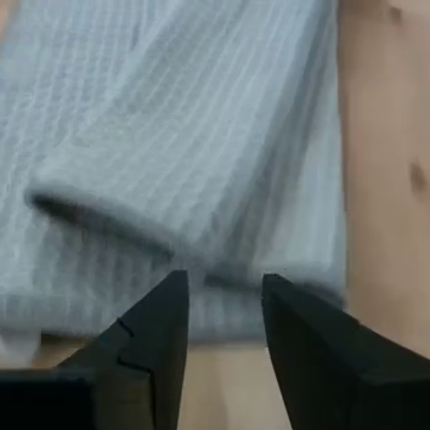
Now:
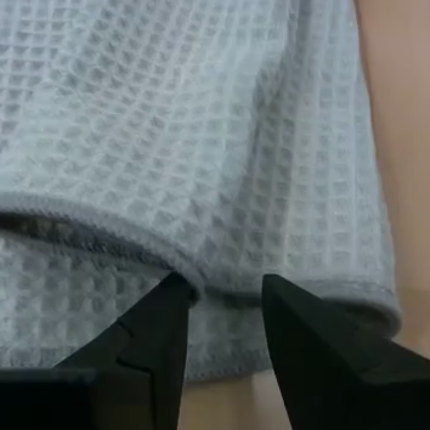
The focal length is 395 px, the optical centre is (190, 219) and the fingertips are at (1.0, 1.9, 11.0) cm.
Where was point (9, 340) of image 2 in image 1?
[27, 288]
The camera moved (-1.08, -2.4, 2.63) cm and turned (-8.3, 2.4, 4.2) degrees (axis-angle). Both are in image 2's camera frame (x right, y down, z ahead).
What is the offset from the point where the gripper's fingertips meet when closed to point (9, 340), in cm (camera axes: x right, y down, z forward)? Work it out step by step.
Same point in image 1: (27, 288)
Lens distortion: small
Without the rotation = (27, 288) rotated by (8.3, -2.4, -4.2) degrees = (14, 243)
Parallax in y = 243 - 340 = -97 px
Pixels from centre = 243 - 219 = 24 px
Depth = (focal length * move down - pixels from centre * move ahead) / parallax = (395 * (-2.4) - 24 * 2.63) / (-97) = (-948 - 63.12) / (-97) = -1011.12 / (-97) = 10.4 cm
Right of the camera = (x - centre x) * depth / focal length = (9 - 190) * 10.4 / 395 = -4.8 cm
Down from the camera = (y - centre y) * depth / focal length = (340 - 219) * 10.4 / 395 = 3.2 cm
Offset = (right, down, depth) - fingertips = (-4.8, 3.2, 10.4) - (1.0, 1.9, 11.0) = (-5.8, 1.3, -0.6) cm
If I closed now, would that point be between the fingertips? no
